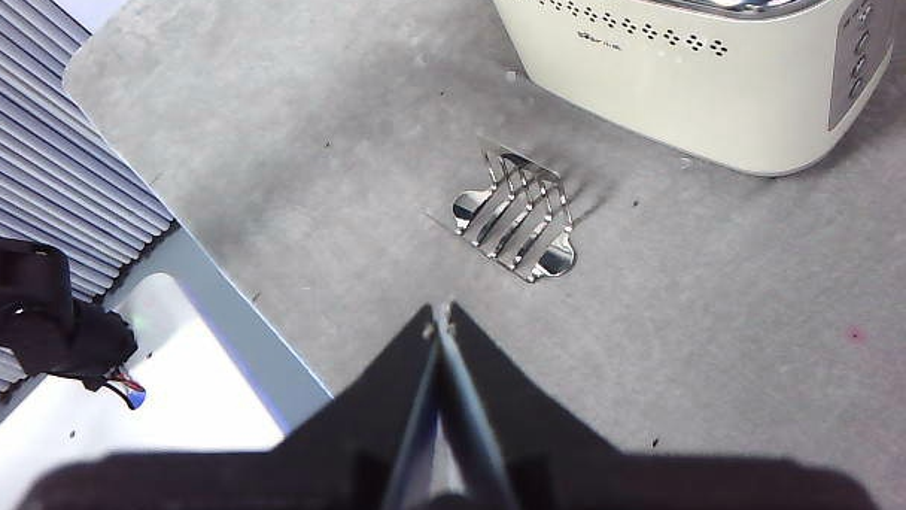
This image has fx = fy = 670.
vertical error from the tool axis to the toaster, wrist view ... 1.1 cm up
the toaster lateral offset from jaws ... 15.5 cm to the right
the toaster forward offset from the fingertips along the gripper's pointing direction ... 24.5 cm
